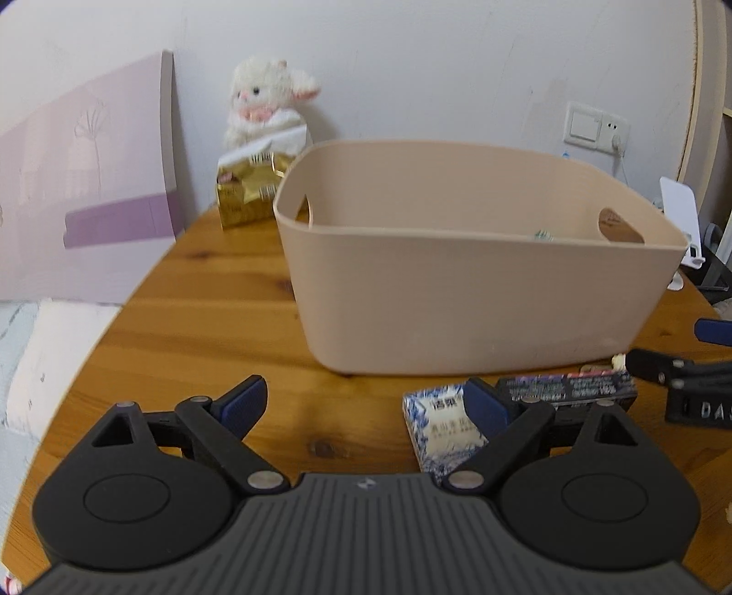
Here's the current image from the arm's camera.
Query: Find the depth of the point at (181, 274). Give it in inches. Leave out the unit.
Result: 13
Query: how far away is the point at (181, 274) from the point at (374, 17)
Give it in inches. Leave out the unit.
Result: 20
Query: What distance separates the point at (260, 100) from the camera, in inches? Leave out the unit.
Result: 17
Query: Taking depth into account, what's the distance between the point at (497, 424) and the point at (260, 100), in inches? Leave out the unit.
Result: 20
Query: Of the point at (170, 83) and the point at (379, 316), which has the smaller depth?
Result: point at (379, 316)
